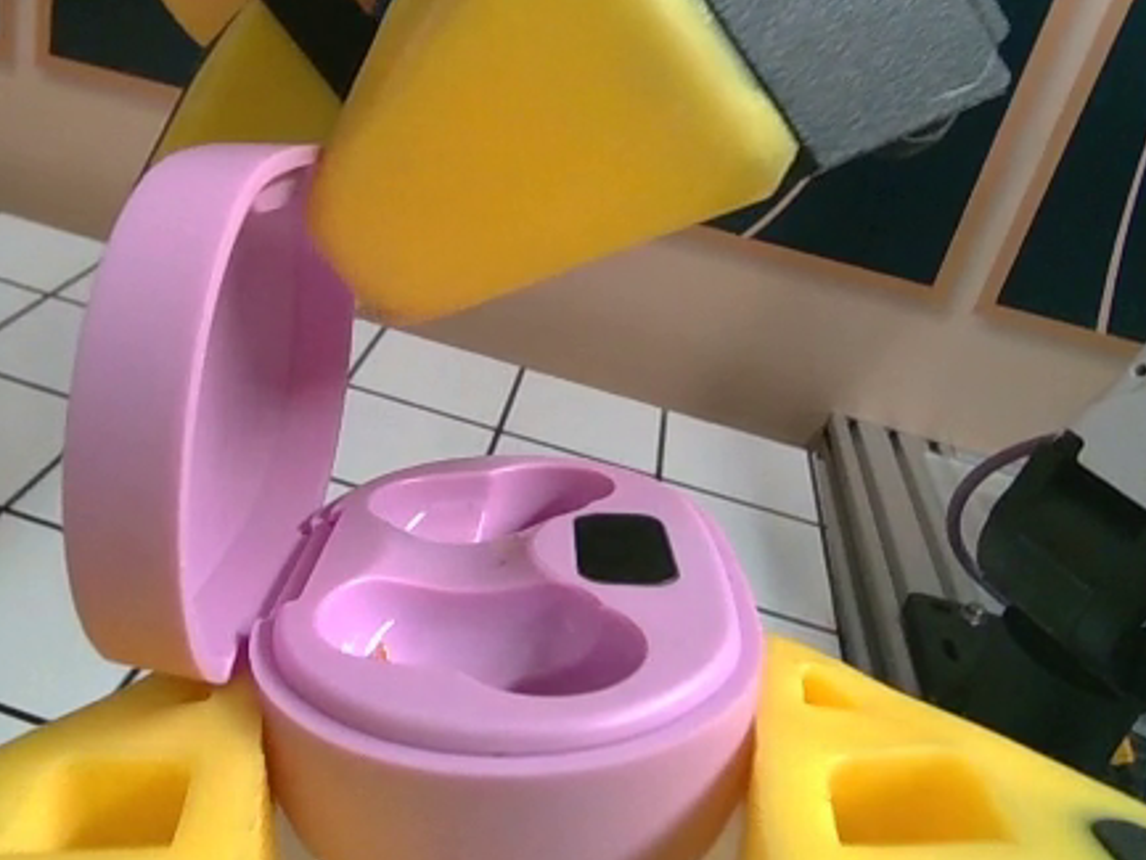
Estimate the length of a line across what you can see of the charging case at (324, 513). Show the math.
Physical size ~ 5.6 cm
Edge pixels: (91, 298), (697, 858)
Size in the image = sqrt((697 - 91)**2 + (858 - 298)**2) = 825 px
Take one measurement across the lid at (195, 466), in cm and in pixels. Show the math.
Physical size ~ 3.8 cm
Edge pixels: (162, 670), (249, 146)
Size in the image = sqrt((249 - 162)**2 + (670 - 146)**2) = 531 px
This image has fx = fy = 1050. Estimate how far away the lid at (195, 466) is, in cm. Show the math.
Distance = focal length * physical size / size in the image = 1050 * 3.8 / 531 = 7.5 cm
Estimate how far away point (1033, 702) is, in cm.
43.3
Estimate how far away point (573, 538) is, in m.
0.091
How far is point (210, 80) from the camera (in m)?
0.166
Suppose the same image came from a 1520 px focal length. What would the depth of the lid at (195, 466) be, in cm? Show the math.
Distance = focal length * physical size / size in the image = 1520 * 3.8 / 531 = 10.9 cm
